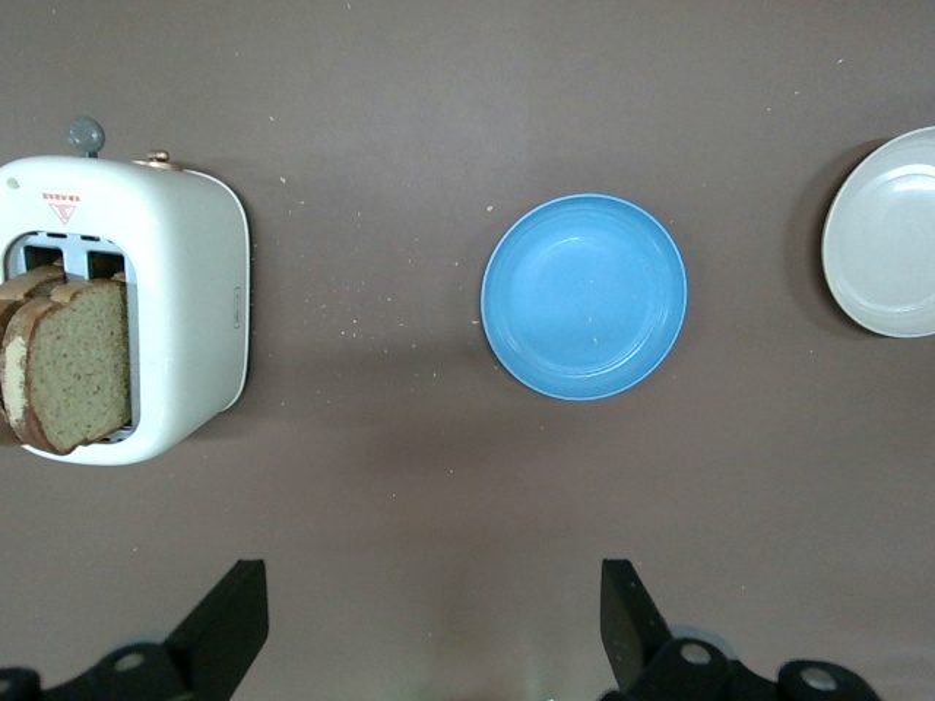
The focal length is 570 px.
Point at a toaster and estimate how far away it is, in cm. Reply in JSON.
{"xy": [151, 219], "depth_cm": 38.5}
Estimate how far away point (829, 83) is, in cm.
52.6
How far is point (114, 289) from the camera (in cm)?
39.2
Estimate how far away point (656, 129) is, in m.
0.53
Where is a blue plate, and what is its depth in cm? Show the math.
Pixel: (586, 288)
Endpoints: (583, 194), (583, 399)
Apparent size = 399 − 194 = 205 px
True size ≈ 19.9 cm
Depth = focal length × true size / apparent size = 570 × 19.9 / 205 = 55.3 cm
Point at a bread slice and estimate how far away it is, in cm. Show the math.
Pixel: (66, 349)
Endpoints: (62, 286), (67, 452)
Apparent size = √((67 − 62)² + (452 − 286)²) = 166 px
True size ≈ 10.8 cm
Depth = focal length × true size / apparent size = 570 × 10.8 / 166 = 37.1 cm
